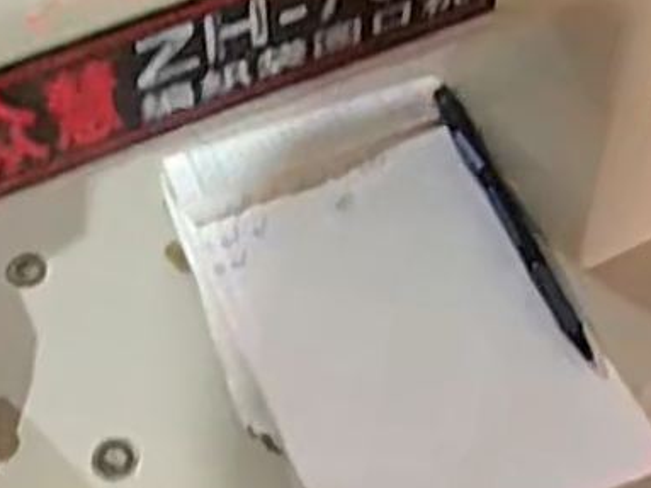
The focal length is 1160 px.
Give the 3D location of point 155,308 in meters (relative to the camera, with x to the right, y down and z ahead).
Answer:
(-0.070, 0.027, 0.480)

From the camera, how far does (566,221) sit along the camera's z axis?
1.566 ft

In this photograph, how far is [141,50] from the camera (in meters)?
0.290

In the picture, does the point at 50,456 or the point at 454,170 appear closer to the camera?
the point at 50,456

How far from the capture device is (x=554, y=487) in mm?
433

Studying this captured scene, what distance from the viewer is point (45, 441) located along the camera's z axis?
445mm

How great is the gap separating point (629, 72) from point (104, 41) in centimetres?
20.9

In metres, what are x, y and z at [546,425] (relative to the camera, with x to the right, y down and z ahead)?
(0.081, 0.066, 0.444)

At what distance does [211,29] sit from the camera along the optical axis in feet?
0.976

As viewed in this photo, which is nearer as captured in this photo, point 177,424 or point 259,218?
point 177,424

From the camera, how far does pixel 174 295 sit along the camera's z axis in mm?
483

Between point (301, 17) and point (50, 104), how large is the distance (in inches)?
2.79

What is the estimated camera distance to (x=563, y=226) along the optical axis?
47.9cm

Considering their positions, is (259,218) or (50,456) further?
(259,218)

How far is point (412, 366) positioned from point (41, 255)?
16.7 cm

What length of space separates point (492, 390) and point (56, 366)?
0.558 ft

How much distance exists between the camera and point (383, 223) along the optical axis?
48.7 cm

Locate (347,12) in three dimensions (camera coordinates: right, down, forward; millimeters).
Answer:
(6, -63, 316)

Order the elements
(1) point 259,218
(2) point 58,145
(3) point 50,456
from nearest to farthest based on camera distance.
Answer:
(2) point 58,145
(3) point 50,456
(1) point 259,218

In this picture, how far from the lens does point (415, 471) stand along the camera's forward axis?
0.427m

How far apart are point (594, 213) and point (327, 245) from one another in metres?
0.106

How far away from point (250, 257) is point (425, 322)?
0.078 m

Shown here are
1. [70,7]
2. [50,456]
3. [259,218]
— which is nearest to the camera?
[70,7]
